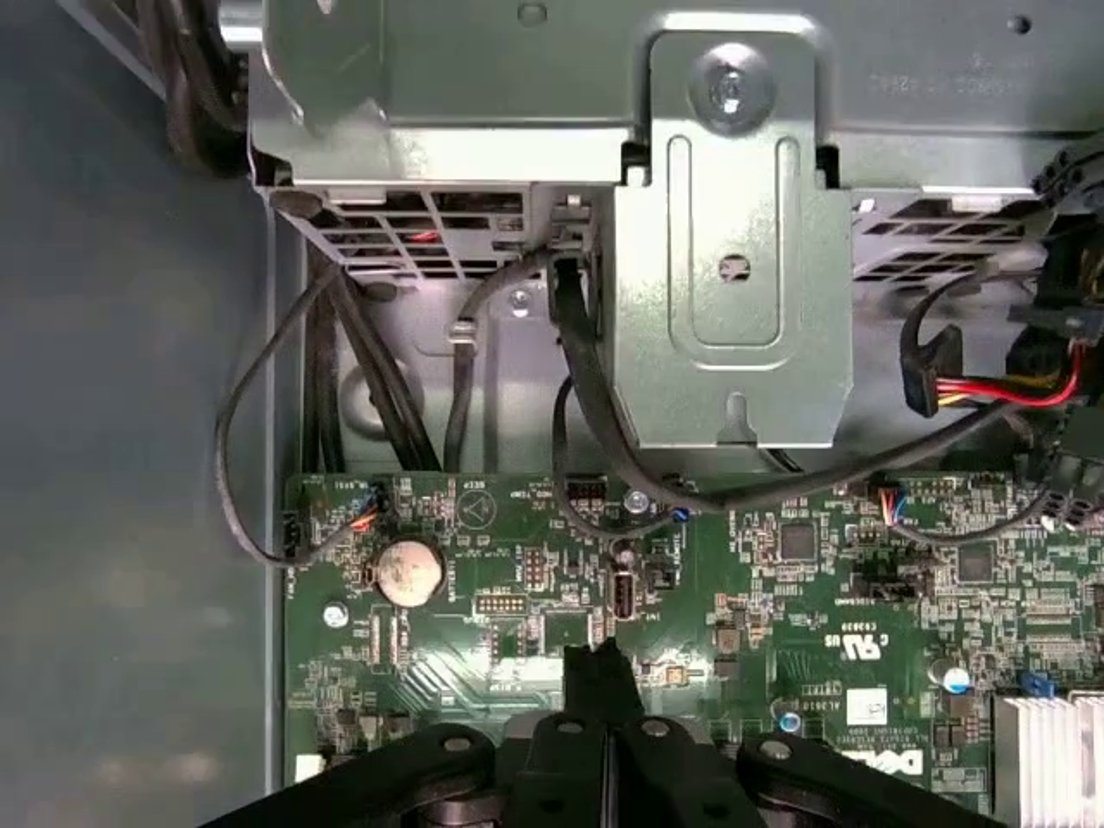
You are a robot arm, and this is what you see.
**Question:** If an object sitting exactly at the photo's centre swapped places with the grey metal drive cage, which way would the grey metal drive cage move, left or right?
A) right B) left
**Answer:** B)

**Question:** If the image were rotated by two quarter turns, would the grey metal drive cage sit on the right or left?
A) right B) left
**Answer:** B)

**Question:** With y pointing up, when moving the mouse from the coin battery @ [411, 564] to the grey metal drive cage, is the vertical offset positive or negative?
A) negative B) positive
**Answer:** B)

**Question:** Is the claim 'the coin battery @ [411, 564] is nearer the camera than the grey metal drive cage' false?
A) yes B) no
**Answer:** A)

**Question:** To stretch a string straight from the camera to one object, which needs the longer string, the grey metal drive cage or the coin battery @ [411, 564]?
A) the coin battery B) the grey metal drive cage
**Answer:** A)

